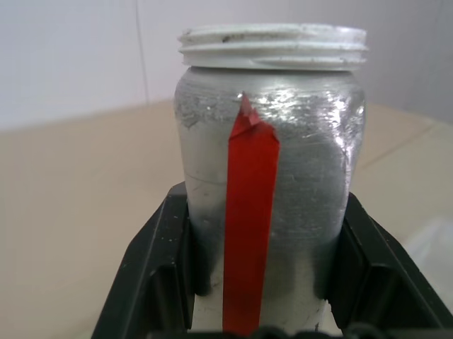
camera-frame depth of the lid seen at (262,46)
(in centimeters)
Roughly 5.4 centimeters.

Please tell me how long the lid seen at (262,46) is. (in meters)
About 0.039 meters.

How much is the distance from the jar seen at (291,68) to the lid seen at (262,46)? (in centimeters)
Straight line: 0.7 centimeters.

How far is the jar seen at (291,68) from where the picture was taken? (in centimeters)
Looks like 5.6 centimeters.

